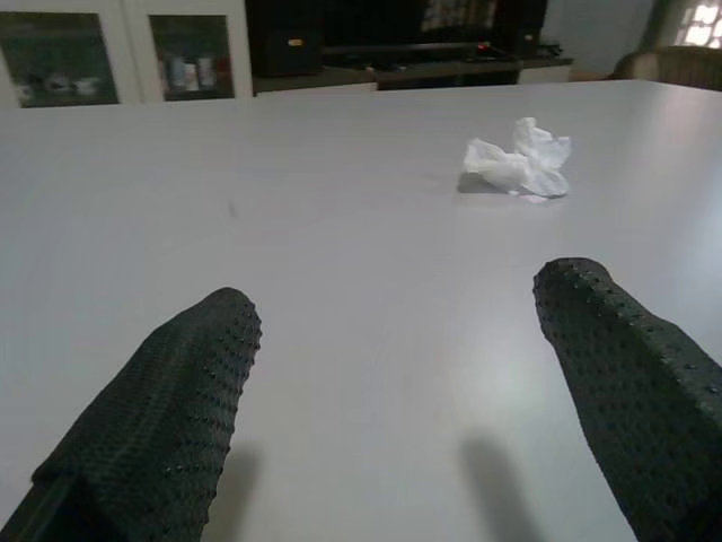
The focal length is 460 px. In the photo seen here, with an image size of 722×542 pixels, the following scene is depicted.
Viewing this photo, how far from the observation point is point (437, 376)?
17.1 cm

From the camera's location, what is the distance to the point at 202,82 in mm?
1299

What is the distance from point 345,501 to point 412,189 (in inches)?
10.08

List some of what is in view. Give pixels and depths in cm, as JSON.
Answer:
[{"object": "tissue", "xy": [520, 159], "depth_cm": 34.9}]

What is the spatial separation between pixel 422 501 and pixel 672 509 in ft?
0.266

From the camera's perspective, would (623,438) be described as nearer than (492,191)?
Yes

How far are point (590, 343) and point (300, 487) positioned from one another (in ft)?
0.304

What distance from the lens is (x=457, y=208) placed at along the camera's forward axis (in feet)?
1.043

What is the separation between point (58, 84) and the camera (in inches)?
43.55

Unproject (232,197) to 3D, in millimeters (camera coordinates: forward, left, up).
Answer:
(324, 92, 51)

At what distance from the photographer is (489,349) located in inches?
7.29

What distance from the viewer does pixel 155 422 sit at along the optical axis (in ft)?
0.197

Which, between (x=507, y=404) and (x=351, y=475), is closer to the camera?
(x=351, y=475)

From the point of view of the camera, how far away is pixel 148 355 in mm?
70

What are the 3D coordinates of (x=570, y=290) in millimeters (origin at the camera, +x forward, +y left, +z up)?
(88, -40, -4)

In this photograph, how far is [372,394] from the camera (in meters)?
0.163

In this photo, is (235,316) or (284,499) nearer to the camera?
(235,316)

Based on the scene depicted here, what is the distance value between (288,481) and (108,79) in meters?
1.304
